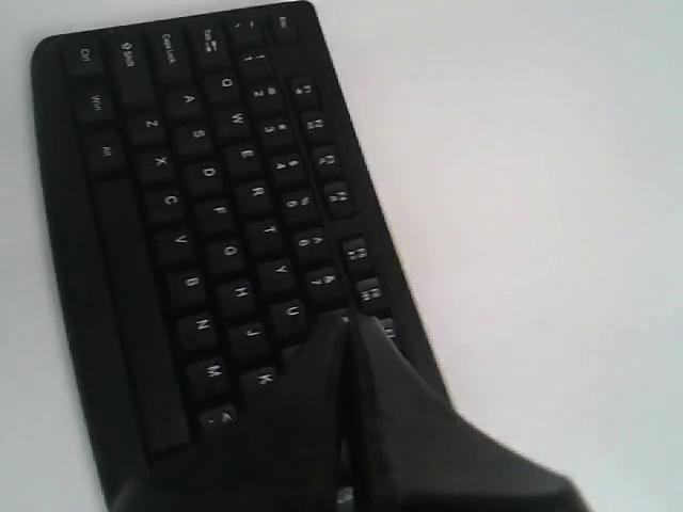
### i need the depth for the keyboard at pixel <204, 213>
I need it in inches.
About 9.2 inches

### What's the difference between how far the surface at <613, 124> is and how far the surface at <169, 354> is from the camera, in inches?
About 3.4 inches

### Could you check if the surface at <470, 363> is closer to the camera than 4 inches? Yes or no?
No

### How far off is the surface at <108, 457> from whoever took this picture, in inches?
About 8.2 inches

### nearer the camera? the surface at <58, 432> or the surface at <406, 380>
The surface at <406, 380>

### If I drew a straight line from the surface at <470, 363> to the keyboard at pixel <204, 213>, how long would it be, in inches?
About 5.7 inches

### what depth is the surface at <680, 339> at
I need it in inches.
About 10.9 inches

